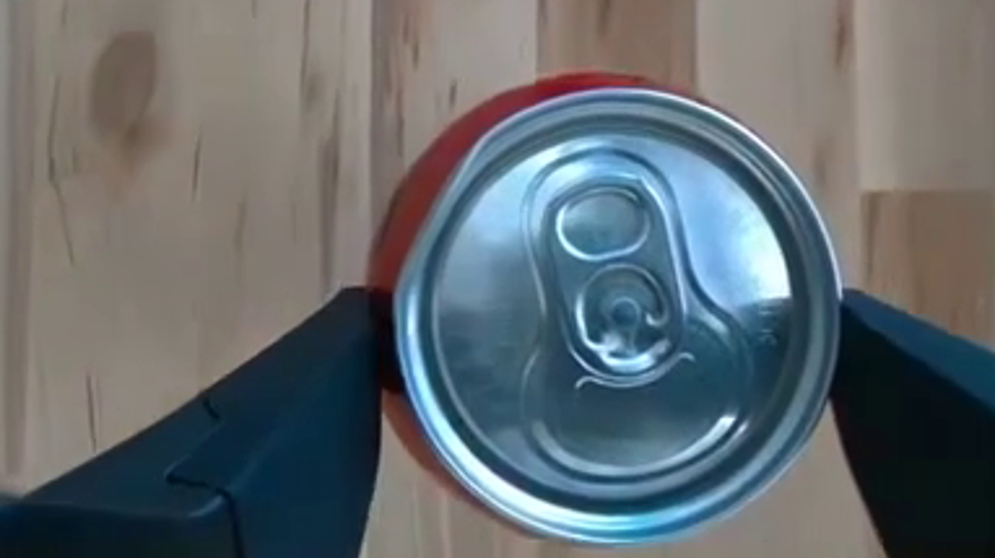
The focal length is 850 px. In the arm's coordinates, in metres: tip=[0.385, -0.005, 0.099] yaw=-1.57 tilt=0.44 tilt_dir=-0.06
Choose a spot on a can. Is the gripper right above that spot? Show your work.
Can: pixel (601, 266)
Spot straight below the gripper: (626, 324)
Error right in the picture ~ -0.004 m
Error up in the picture ~ 0.008 m
Picture right, in the arm's axes = (cos(yaw), sin(yaw)) = (cos(-1.57), sin(-1.57)) = (0.001, -1.000)
Picture up, in the arm's axes = (-sin(yaw), cos(yaw)) = (1.000, 0.001)
Move = error right * picture right + error up * picture up = -0.004 * (0.001, -1.000) + 0.008 * (1.000, 0.001) = (0.008, 0.004) m
New position = tip + move = (0.385, -0.005) + (0.008, 0.004) = (0.393, -0.001) m
Length of the move = sqrt(0.008**2 + 0.004**2) = 0.009 m
Lined up (within 0.02 m)? 0.009 < 0.02, so yes
